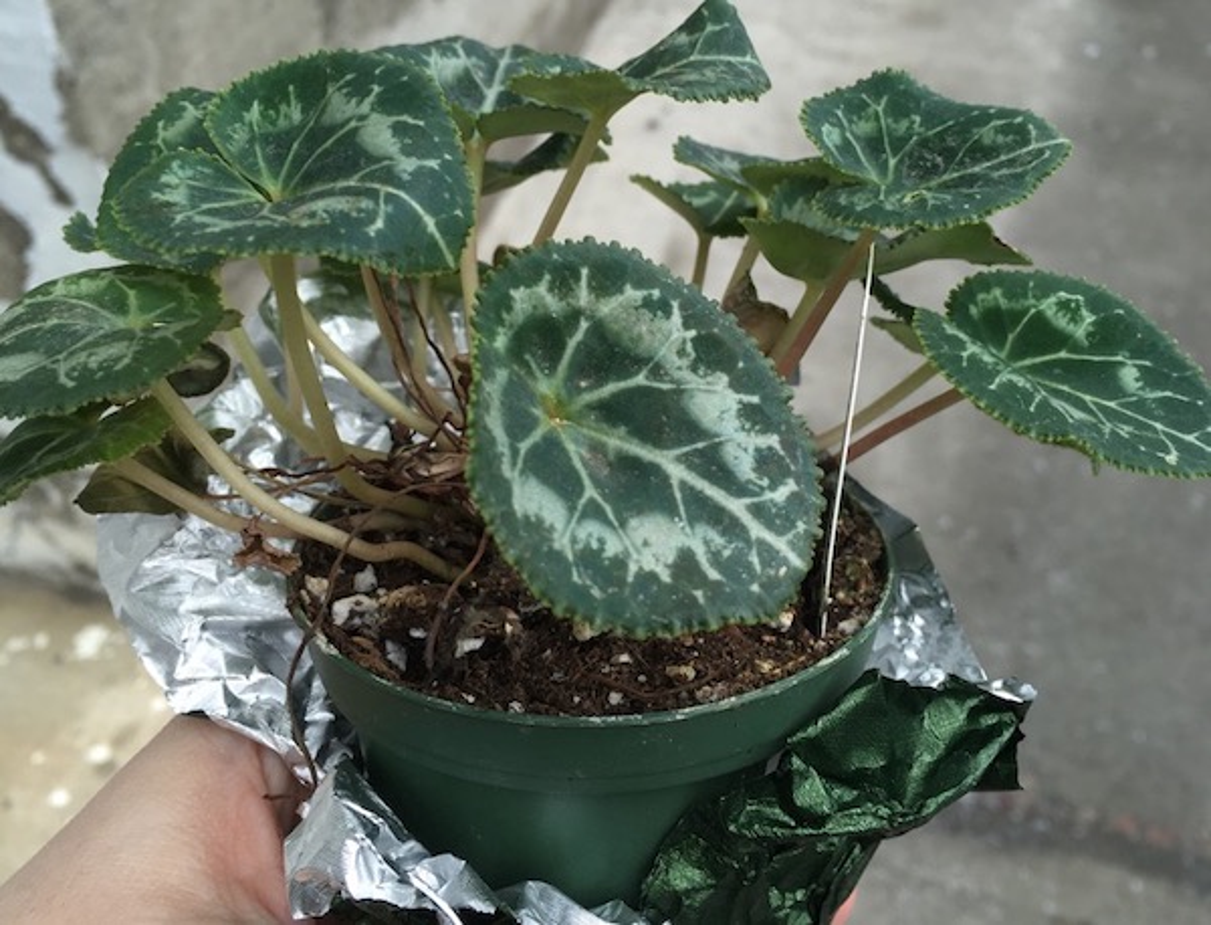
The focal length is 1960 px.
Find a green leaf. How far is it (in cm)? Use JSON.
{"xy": [634, 447], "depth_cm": 30.4}
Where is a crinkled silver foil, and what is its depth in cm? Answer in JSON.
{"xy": [253, 661], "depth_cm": 38.6}
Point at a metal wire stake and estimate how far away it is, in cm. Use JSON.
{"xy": [844, 449], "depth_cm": 34.5}
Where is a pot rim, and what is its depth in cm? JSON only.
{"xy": [893, 552], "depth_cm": 38.3}
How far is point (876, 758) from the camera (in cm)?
35.4
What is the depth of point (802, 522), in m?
0.299
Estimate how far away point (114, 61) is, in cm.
53.9
